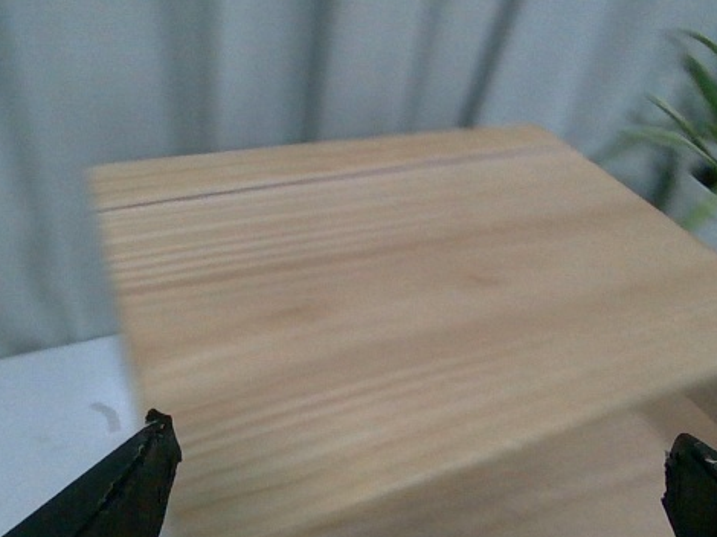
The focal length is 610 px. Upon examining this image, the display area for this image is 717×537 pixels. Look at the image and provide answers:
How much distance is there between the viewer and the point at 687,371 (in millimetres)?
275

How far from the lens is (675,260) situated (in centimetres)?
34.9

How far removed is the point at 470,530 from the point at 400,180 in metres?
0.217

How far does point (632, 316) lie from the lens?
30.4cm

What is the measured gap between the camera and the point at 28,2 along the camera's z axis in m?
0.335

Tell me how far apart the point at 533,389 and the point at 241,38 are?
0.935ft

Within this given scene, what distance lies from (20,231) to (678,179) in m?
0.631

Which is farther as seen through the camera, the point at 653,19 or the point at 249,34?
the point at 653,19

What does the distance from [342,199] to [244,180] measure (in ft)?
0.203

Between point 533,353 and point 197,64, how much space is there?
0.931 ft

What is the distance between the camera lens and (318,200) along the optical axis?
1.195ft

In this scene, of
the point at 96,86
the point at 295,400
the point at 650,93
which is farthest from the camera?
the point at 650,93

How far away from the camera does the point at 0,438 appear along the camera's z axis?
44.6 centimetres

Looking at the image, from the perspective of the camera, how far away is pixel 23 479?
1.389ft

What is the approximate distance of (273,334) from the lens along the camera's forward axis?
0.266m

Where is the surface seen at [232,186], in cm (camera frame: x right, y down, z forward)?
(-7.5, -4.9, 36.8)

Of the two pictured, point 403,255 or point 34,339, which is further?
point 34,339

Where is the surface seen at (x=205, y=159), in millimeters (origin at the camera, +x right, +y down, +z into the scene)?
(-99, -70, 396)

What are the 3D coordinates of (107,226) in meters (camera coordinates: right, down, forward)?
(-0.131, -0.022, 0.318)

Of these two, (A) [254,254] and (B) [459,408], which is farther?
(A) [254,254]

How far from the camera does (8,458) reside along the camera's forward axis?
0.434 m

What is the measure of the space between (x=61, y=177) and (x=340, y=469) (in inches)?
11.86

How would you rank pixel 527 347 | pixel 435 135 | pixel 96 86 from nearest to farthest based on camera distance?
pixel 527 347 < pixel 96 86 < pixel 435 135
